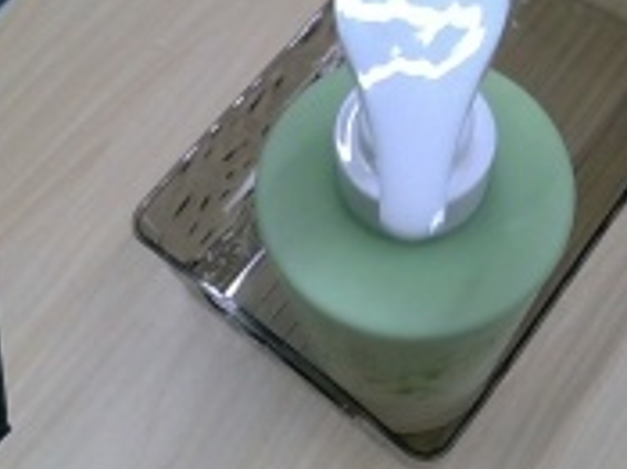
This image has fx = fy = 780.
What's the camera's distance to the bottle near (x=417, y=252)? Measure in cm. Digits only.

18.0

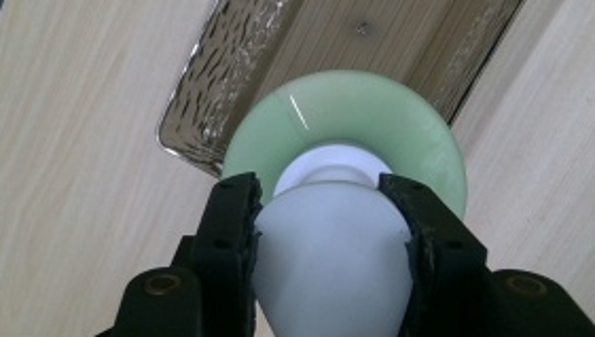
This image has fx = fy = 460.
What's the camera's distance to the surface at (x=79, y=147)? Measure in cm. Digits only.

37.6

